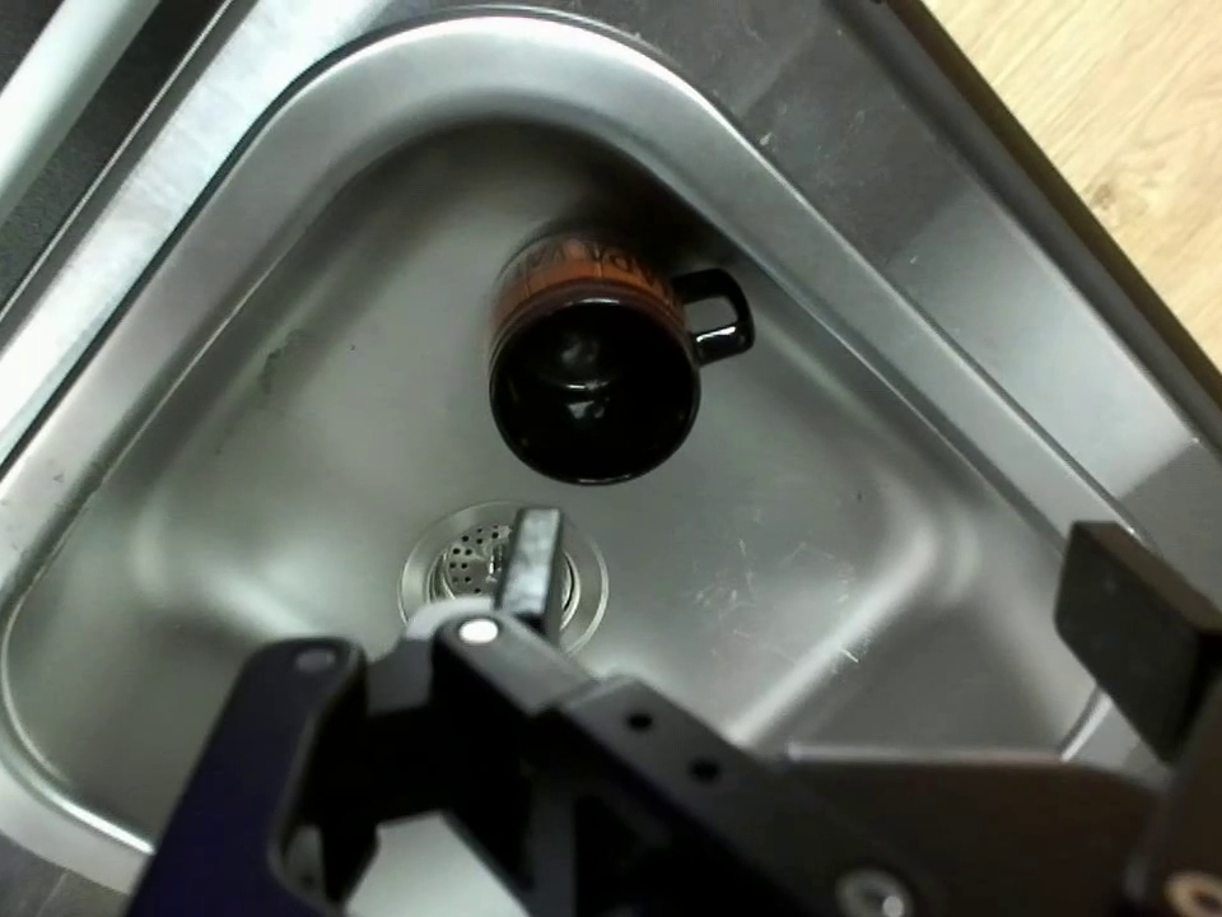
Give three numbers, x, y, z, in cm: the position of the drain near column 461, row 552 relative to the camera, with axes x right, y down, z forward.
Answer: (-9.1, 5.2, 54.2)
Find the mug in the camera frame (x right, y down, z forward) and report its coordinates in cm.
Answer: (-1.0, -4.9, 44.3)
